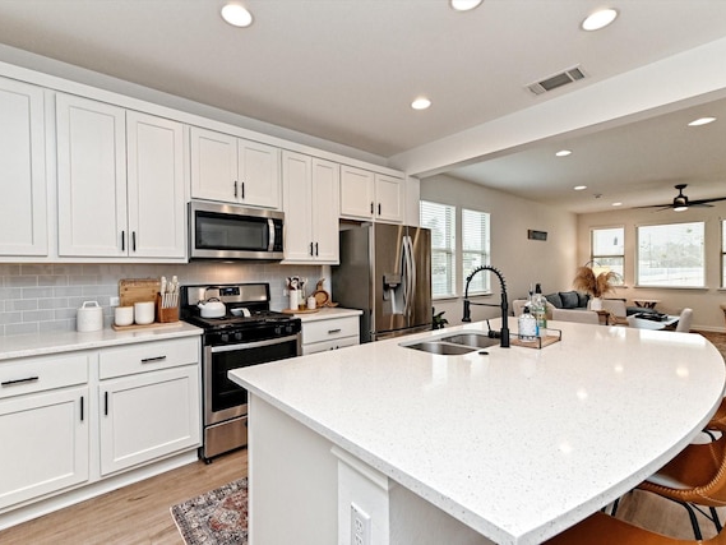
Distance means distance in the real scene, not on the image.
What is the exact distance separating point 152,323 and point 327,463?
6.76 ft

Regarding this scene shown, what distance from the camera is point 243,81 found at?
8.61ft

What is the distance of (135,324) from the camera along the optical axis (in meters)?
2.56

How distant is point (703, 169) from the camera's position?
5.20 m

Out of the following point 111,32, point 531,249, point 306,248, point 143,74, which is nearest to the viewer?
point 111,32

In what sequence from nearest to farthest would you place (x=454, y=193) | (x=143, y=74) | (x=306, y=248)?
(x=143, y=74)
(x=306, y=248)
(x=454, y=193)

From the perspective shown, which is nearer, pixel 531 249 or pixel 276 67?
pixel 276 67

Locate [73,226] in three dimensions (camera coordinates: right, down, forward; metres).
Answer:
(-1.74, -0.28, 2.22)

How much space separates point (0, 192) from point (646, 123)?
5.05 meters

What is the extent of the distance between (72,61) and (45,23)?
1.34 feet

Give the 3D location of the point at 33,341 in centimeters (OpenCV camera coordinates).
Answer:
(-184, 38, 207)

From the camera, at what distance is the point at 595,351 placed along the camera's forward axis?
1.84 metres

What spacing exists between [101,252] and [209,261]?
686 mm

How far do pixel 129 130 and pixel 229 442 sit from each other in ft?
7.18

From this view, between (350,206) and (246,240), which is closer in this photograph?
(246,240)

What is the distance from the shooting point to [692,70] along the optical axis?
2292 mm

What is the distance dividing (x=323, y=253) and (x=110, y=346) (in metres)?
1.82

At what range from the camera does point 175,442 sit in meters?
2.38

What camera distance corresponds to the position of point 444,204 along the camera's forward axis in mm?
5385

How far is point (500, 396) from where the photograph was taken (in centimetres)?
122

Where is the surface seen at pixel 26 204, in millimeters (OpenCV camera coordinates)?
(-1886, -379, 2071)

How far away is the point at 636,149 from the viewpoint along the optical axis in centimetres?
435

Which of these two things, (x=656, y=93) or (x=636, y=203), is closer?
(x=656, y=93)
